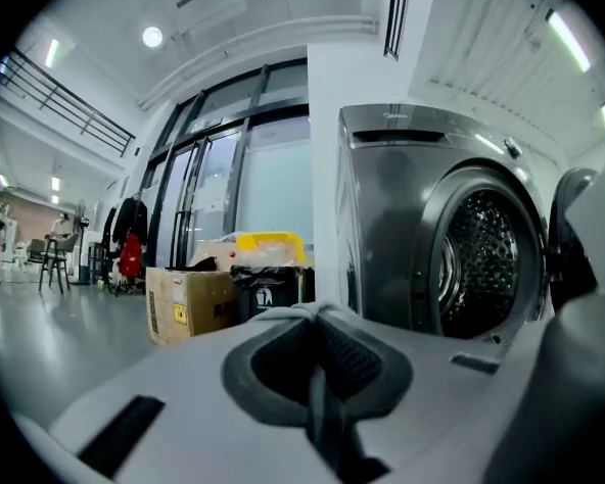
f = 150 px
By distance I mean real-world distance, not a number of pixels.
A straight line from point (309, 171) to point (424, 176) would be 61.2 inches long.
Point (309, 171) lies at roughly 62.2 inches from the camera.
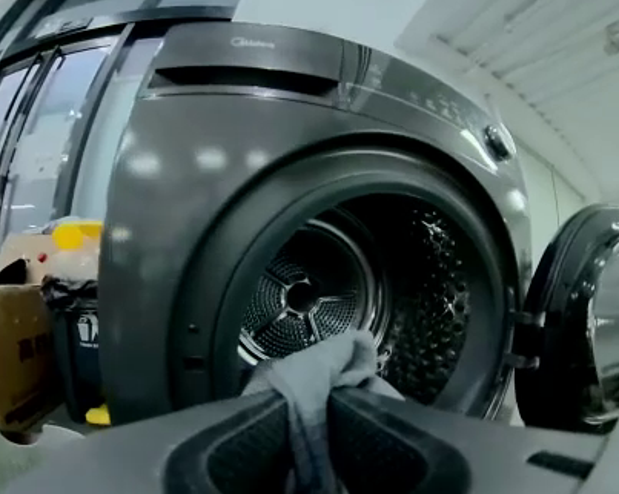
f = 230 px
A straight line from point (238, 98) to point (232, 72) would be 1.6 inches long.
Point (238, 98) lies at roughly 7.5 inches from the camera.
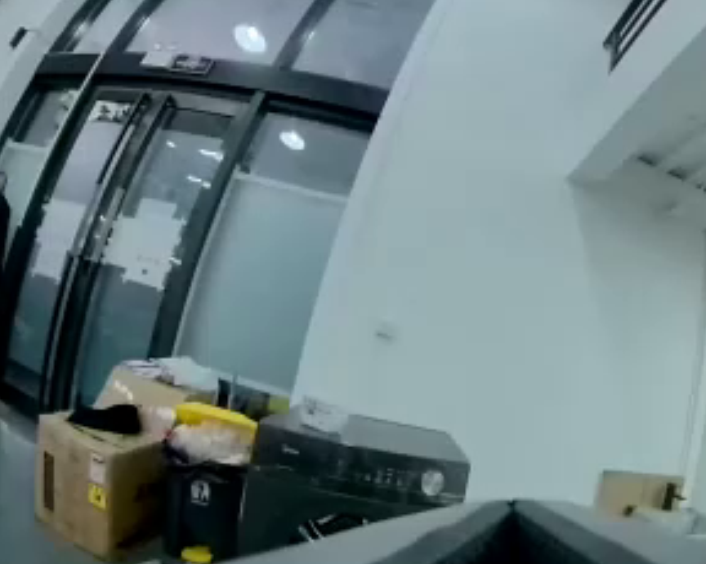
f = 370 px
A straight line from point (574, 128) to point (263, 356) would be 94.7 inches long.
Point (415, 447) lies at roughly 40.4 inches from the camera.
